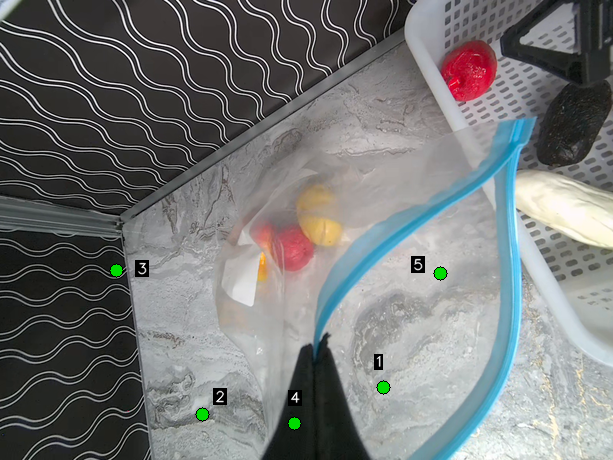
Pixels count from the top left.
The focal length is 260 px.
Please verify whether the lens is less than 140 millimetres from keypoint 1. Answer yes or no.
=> no
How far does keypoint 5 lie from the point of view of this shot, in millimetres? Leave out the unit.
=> 312
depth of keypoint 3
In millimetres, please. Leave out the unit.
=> 574
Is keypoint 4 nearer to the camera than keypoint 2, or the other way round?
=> keypoint 4
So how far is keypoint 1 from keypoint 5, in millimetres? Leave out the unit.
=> 149
